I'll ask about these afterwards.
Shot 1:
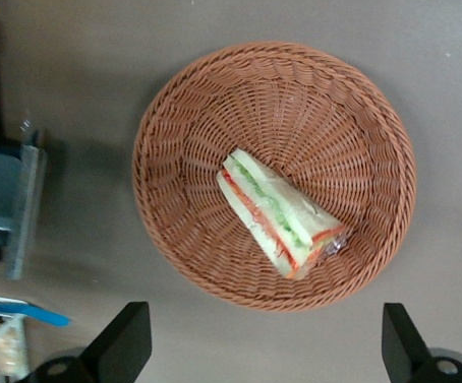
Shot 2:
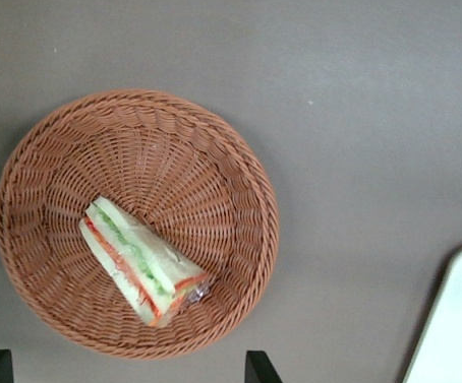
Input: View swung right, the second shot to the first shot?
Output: no
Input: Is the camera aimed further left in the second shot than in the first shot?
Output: no
